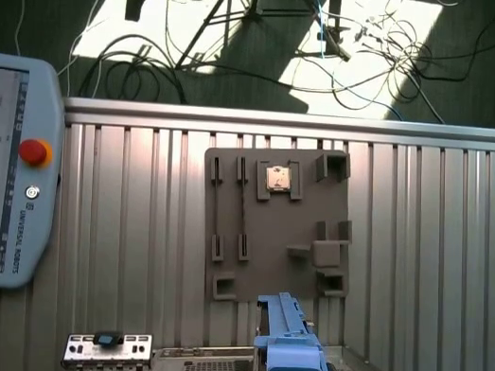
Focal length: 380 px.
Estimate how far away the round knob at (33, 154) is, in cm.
46.8
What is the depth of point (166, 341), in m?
0.524
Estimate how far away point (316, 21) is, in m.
1.443
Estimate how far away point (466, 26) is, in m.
1.516
